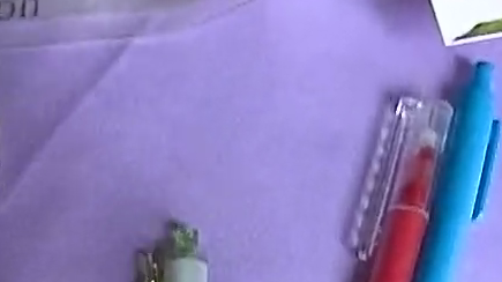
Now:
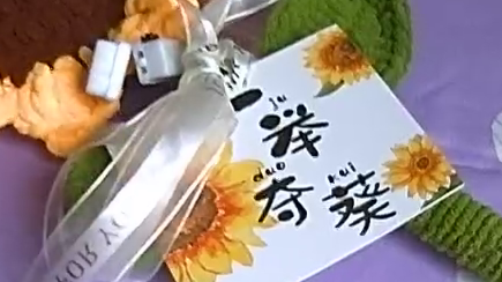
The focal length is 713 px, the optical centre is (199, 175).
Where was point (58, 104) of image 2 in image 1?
out of view
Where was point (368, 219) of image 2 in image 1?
out of view
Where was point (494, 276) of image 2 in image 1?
out of view
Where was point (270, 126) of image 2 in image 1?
out of view
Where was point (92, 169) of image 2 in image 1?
out of view
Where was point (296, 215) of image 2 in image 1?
out of view
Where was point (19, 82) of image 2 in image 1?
out of view
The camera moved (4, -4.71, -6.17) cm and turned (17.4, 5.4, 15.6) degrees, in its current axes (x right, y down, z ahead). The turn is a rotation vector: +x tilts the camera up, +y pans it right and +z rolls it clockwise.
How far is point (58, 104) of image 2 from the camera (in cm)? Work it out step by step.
In image 1: out of view, so can't triangulate
Depth ≈ 29.6 cm
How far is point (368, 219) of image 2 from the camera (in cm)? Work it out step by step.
In image 1: out of view, so can't triangulate
Depth ≈ 25.0 cm
